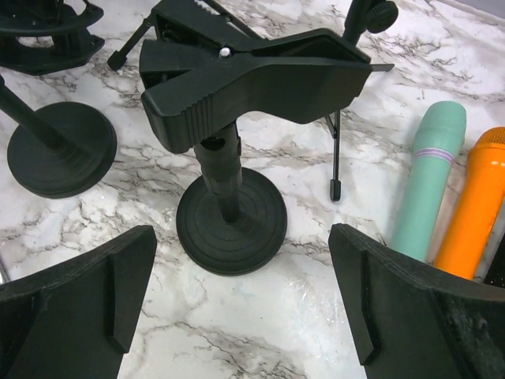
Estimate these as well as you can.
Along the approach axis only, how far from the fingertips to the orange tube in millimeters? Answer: Roughly 100 millimeters.
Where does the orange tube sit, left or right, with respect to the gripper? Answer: Right.
